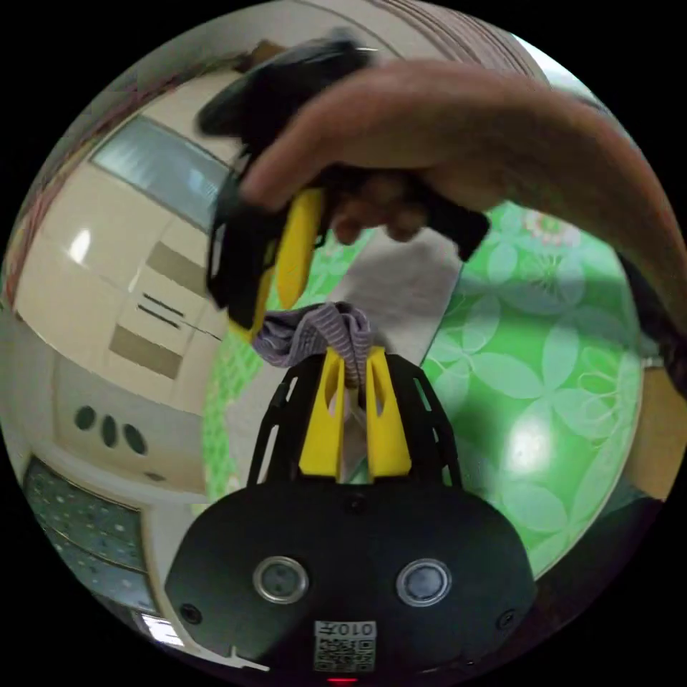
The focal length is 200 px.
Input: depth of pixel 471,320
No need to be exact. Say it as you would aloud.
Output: two hundred twenty-six millimetres
